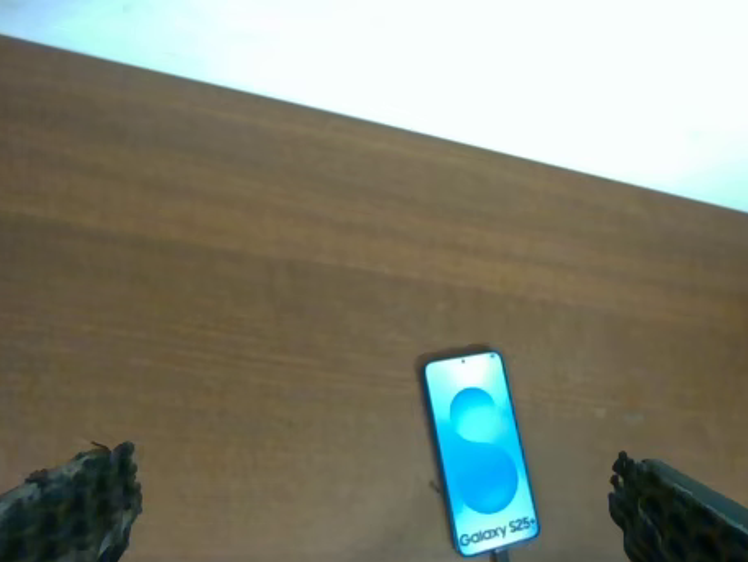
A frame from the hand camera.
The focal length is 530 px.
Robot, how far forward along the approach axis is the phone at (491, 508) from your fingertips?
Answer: 0.243 m
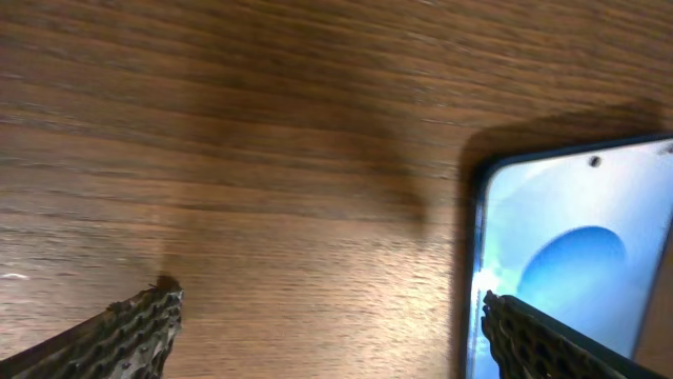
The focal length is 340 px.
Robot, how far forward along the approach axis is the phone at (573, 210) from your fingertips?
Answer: 0.026 m
